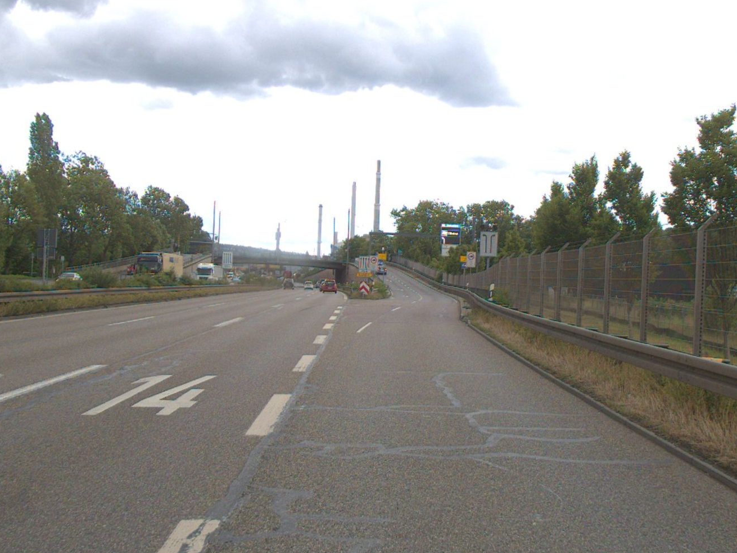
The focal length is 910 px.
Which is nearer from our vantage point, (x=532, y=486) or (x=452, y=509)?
(x=452, y=509)

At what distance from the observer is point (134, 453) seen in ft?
25.2

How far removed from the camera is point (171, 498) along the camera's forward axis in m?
6.14

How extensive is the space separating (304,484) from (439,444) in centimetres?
195

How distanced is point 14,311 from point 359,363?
17928 mm

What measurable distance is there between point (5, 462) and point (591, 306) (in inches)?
530

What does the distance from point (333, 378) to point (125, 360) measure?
4.61 m

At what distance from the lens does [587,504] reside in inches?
236

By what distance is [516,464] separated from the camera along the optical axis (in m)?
7.39

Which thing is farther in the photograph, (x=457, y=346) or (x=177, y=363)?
(x=457, y=346)

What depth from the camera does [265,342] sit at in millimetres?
21220

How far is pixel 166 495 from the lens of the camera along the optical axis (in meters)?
6.18

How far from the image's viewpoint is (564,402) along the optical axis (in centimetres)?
1109

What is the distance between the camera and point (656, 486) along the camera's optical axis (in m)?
6.61

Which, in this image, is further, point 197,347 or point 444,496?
point 197,347

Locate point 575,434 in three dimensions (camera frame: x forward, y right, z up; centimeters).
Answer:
(878, 202, -147)

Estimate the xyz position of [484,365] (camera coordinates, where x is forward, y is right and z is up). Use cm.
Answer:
(1604, 205, -150)

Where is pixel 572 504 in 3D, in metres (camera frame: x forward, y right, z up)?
(6.08, 1.37, -1.46)

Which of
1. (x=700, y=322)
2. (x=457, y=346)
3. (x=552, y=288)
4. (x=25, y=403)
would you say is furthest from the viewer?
(x=552, y=288)

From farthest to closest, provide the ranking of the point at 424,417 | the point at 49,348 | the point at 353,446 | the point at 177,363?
the point at 49,348 → the point at 177,363 → the point at 424,417 → the point at 353,446

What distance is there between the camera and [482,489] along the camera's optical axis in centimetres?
651

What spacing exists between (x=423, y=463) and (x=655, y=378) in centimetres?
511

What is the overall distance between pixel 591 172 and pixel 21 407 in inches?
1084
